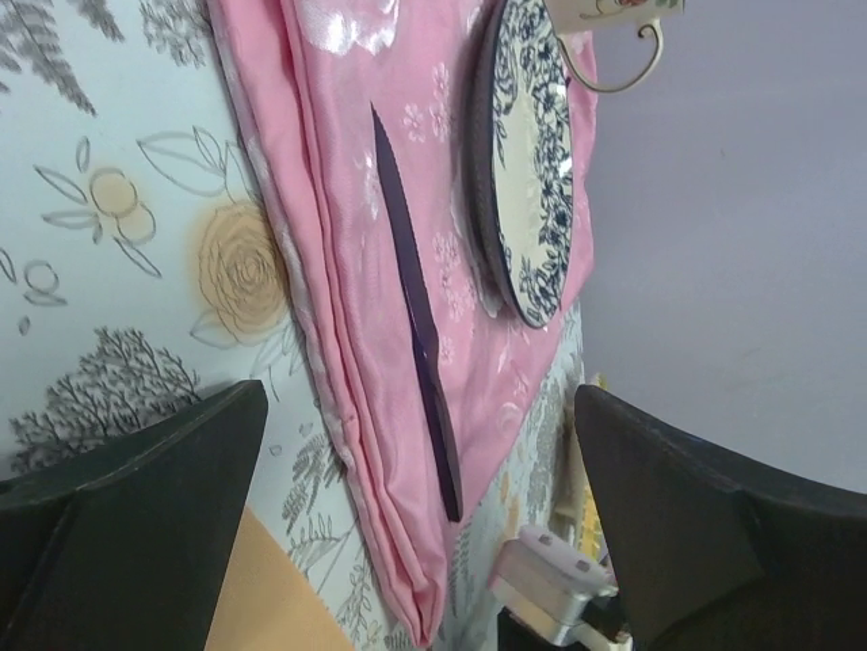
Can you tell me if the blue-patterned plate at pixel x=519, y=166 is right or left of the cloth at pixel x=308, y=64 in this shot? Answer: right
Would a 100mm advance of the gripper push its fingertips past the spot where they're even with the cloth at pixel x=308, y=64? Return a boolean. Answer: true
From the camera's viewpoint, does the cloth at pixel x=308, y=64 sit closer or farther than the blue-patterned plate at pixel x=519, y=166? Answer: closer
